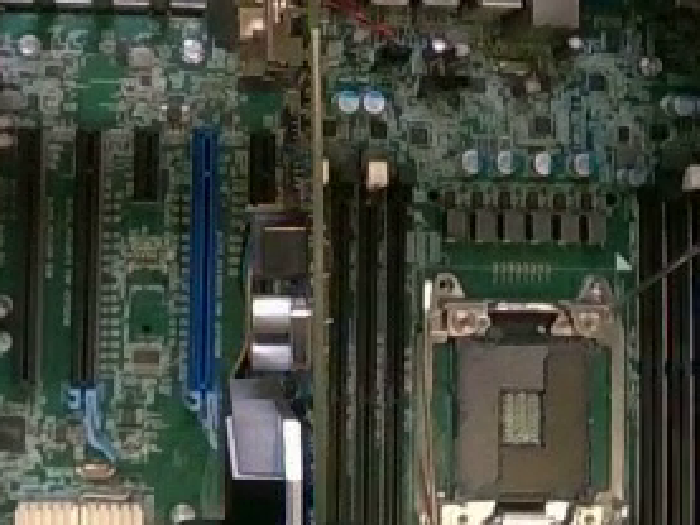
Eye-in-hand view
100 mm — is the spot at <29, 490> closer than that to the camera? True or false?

False.

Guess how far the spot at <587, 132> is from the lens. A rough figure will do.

~381 mm.

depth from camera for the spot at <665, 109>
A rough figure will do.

~387 mm.

